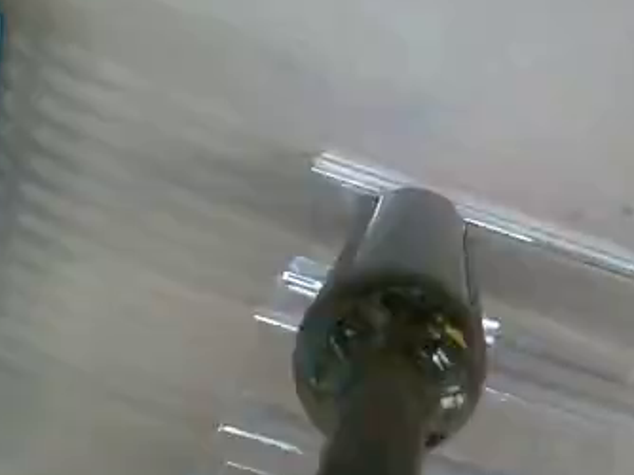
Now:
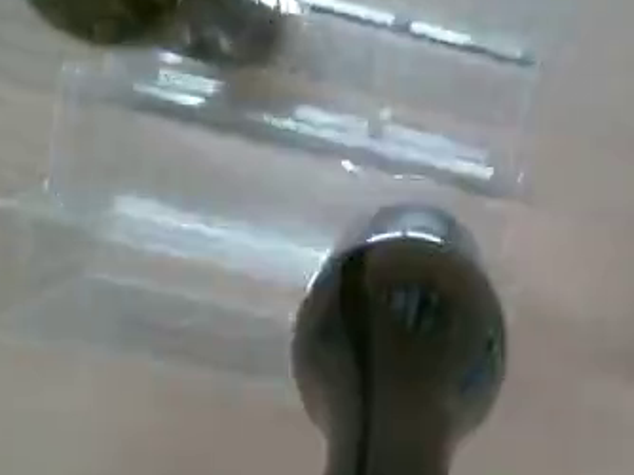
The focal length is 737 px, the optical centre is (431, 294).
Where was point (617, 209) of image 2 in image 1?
out of view
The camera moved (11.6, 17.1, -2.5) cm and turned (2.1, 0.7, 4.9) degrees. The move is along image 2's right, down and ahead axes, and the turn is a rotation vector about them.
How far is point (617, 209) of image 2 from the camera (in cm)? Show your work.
In image 1: out of view, so can't triangulate
Depth by eye ≈ 55.6 cm
